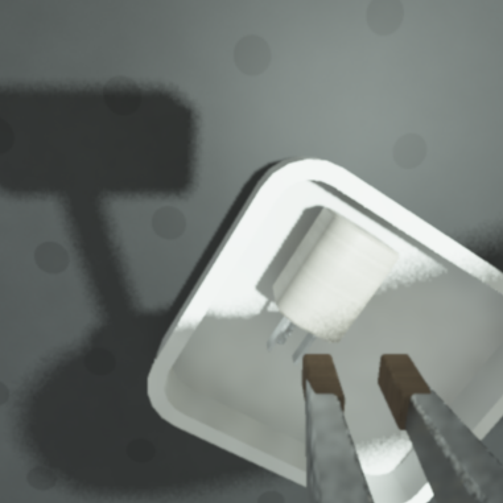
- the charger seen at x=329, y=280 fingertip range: 32 millimetres
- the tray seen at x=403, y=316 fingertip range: 61 millimetres
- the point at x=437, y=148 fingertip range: 101 millimetres
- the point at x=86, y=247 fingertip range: 123 millimetres
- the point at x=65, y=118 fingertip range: 148 millimetres
